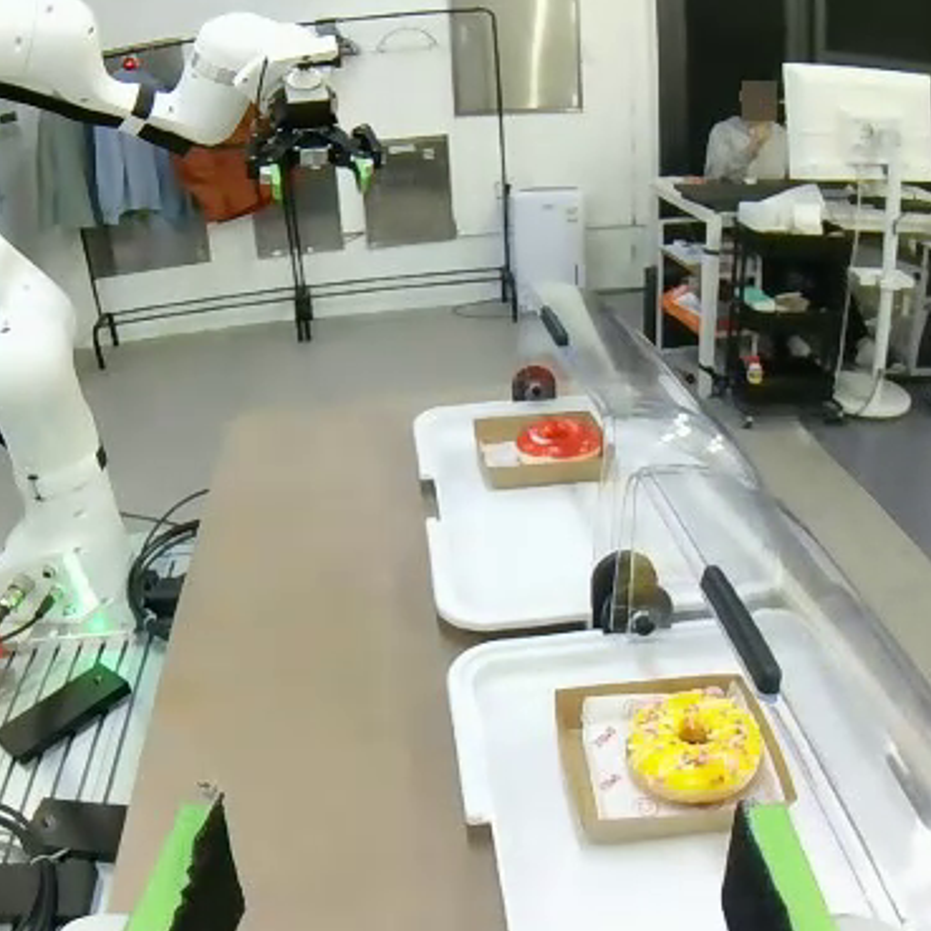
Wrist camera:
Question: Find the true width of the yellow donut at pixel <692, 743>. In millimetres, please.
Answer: Approximately 94 millimetres.

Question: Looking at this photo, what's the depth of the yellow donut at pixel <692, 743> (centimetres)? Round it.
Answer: Approximately 61 centimetres.

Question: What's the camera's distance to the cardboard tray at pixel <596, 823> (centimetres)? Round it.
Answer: Close to 56 centimetres.

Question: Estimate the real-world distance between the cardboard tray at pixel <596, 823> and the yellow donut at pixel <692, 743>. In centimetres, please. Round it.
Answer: I get 10 centimetres.

